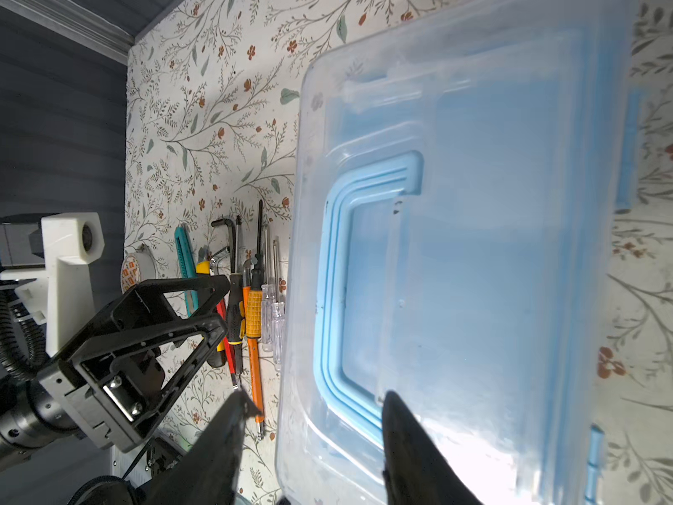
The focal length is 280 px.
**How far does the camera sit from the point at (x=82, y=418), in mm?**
Around 159 mm.

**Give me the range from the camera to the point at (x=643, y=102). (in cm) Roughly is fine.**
About 18 cm.

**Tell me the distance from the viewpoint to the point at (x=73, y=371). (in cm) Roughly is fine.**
It's roughly 16 cm from the lens.

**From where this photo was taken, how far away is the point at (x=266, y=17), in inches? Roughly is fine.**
It's 14 in away.

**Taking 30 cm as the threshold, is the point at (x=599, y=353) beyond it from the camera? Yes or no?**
no

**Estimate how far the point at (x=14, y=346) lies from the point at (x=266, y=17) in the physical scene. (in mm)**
Straight line: 405 mm.

